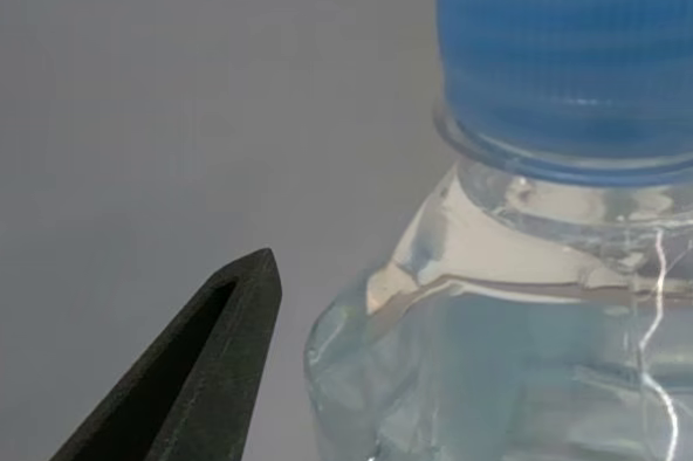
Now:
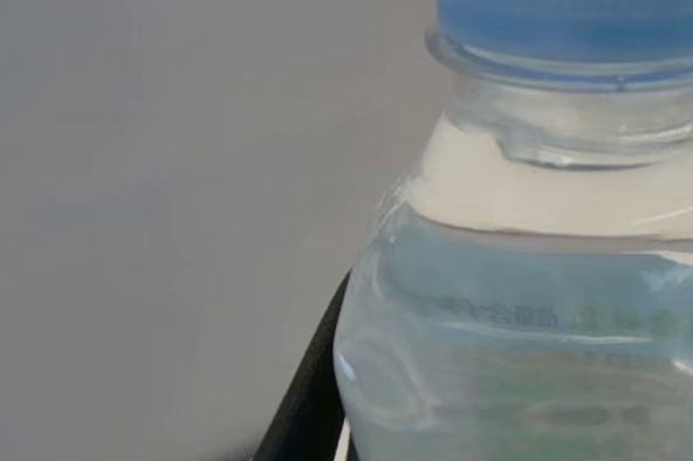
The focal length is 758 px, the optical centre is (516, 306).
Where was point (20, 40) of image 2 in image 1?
out of view
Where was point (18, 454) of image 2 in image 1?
out of view
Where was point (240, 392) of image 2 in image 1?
out of view
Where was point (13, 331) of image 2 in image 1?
out of view
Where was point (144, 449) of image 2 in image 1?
out of view
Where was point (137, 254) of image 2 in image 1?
out of view
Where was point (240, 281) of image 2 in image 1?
out of view
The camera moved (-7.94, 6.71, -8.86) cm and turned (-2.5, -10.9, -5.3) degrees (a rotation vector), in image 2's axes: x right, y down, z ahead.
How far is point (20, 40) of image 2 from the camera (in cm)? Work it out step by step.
In image 1: out of view, so can't triangulate
Estimated depth ≈ 16.0 cm
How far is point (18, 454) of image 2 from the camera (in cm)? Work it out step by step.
In image 1: out of view, so can't triangulate
Estimated depth ≈ 20.3 cm
